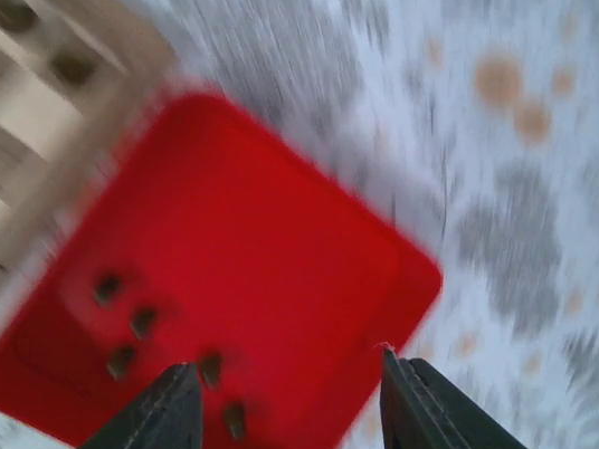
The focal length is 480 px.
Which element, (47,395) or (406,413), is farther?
(47,395)

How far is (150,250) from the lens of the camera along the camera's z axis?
0.925ft

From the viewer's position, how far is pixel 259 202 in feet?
0.972

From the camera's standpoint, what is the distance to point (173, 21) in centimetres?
27.2

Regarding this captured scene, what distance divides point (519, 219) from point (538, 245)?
26mm

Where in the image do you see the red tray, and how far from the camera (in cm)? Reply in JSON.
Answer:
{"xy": [284, 225], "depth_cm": 30.2}

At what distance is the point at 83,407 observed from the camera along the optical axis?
0.898 feet

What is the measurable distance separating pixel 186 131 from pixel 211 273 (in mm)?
87

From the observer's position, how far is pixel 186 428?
0.276 feet

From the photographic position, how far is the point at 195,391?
0.092 m

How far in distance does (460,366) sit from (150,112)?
0.274m

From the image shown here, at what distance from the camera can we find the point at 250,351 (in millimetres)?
307

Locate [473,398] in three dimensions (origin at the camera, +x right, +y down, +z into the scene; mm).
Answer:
(128, 128, 356)

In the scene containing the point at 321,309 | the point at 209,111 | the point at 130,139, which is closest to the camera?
the point at 130,139

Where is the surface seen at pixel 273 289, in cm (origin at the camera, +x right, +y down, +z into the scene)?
(-1.7, 4.1, 30.5)

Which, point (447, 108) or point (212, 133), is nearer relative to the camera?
point (212, 133)

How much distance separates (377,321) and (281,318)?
0.065 meters

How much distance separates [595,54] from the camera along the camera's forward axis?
0.347 m
